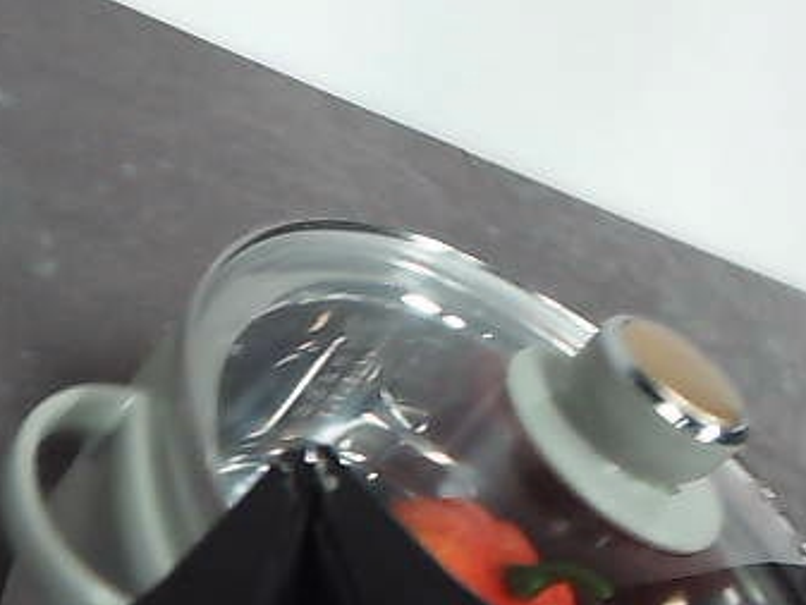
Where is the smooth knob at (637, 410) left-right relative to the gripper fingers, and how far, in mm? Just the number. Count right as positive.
82
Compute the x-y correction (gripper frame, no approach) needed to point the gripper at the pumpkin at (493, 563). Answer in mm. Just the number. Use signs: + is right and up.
(58, -134)
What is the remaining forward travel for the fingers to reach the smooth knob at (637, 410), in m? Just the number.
0.13
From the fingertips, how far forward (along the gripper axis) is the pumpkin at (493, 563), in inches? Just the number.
7
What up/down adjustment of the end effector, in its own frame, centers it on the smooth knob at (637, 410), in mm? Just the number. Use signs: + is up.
-57
